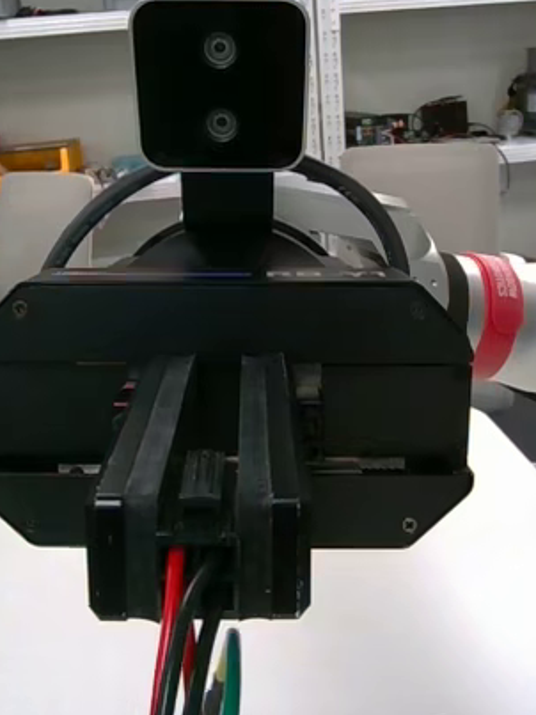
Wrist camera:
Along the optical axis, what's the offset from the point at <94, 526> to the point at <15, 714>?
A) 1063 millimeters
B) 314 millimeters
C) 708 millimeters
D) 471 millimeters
D
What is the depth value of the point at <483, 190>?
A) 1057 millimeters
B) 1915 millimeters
B
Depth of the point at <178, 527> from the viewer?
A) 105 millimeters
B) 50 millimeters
A
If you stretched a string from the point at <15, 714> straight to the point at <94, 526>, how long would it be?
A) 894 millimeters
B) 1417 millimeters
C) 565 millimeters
C
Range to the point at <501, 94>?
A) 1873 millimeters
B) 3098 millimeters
B
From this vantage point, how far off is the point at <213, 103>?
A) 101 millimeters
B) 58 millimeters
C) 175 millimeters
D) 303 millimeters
C
